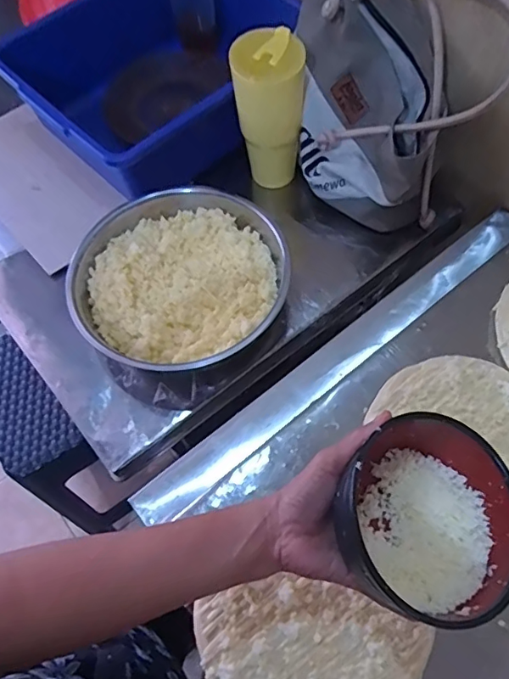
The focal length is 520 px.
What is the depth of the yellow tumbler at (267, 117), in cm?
69.1
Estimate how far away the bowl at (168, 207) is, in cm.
64.4
